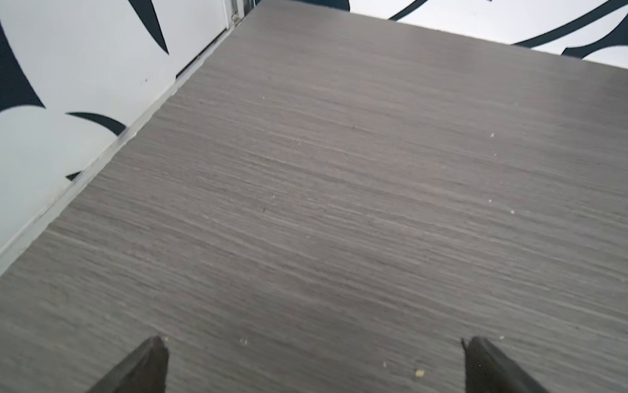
Answer this for the image: pixel (x=273, y=40) closer to the camera than pixel (x=395, y=214)?
1) Yes 2) No
2)
Estimate the distance from the camera to pixel (x=623, y=42).
1) 348 millimetres 2) 576 millimetres
1)
What's the depth of pixel (x=552, y=328) in this frame?
1) 172 millimetres 2) 78 millimetres
1)
Identify the one closer to the camera: pixel (x=525, y=14) or pixel (x=123, y=328).
1) pixel (x=525, y=14) 2) pixel (x=123, y=328)
2)
Estimate the camera's range to pixel (x=216, y=114).
1) 62 millimetres 2) 129 millimetres 3) 267 millimetres 4) 553 millimetres
3)
